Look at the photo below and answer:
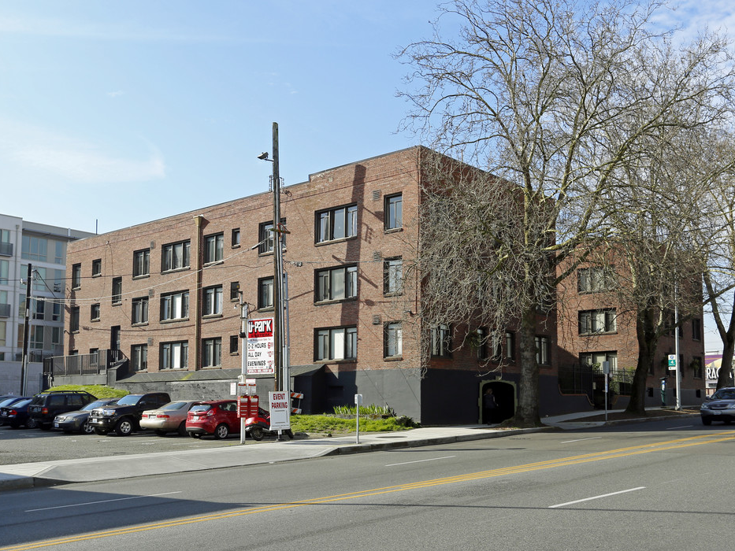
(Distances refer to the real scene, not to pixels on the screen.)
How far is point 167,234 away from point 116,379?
9.26m

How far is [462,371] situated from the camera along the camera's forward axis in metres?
34.3

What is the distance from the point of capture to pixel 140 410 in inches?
1254

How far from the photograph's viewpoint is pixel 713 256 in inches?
1290

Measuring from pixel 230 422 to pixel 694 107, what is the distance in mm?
20029

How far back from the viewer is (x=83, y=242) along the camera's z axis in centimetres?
5268

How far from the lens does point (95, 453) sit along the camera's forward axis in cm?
2221

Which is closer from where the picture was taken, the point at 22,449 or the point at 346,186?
the point at 22,449

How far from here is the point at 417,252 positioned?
96.6ft

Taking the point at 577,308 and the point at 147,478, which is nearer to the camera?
the point at 147,478

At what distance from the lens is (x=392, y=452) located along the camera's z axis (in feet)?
74.0

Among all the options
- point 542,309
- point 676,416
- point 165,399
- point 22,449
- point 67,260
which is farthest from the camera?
point 67,260

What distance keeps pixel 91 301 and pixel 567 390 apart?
30.7 metres

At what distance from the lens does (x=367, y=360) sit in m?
34.2

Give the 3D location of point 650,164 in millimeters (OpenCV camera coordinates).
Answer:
(9958, -3925, 26935)

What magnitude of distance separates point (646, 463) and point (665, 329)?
23.6m

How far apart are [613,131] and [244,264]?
20.6m

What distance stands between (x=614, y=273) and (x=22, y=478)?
20294 millimetres

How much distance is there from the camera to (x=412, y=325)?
31551mm

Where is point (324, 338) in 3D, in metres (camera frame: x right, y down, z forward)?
(-2.07, 2.99, 36.71)

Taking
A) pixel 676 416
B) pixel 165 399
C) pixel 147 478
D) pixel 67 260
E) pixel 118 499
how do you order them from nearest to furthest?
pixel 118 499 → pixel 147 478 → pixel 165 399 → pixel 676 416 → pixel 67 260

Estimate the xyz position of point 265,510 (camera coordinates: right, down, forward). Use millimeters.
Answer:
(-1455, 3368, 11022)

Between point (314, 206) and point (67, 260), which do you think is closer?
point (314, 206)
